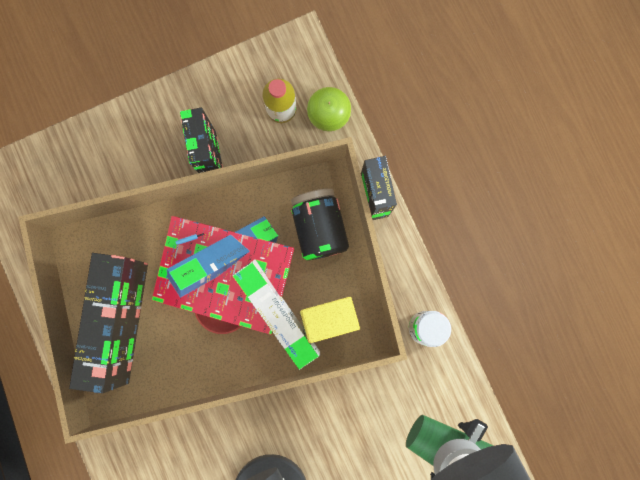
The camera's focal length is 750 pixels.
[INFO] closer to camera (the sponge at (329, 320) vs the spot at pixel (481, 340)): The sponge at (329, 320)
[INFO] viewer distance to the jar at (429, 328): 1.30 metres
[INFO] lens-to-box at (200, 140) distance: 1.27 metres
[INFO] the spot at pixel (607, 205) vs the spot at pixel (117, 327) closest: The spot at pixel (117, 327)
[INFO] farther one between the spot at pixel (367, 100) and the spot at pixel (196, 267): The spot at pixel (367, 100)
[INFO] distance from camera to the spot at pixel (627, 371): 2.28 metres
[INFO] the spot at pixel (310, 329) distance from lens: 1.30 metres
